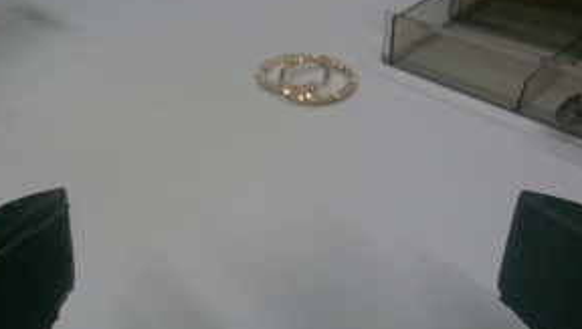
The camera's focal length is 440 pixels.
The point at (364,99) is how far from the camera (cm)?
23.9 centimetres
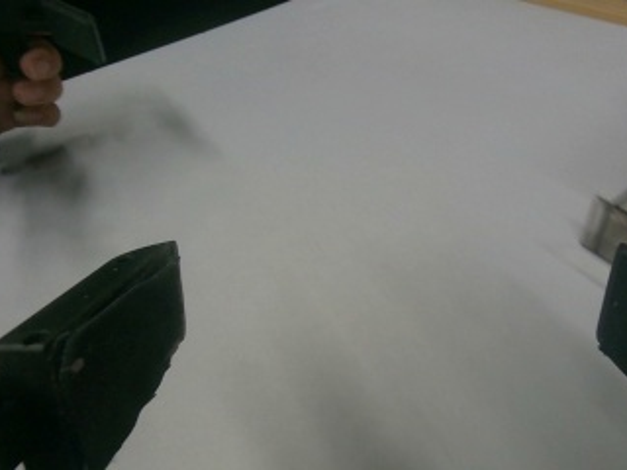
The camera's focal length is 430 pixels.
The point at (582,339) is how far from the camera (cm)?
15.6 centimetres
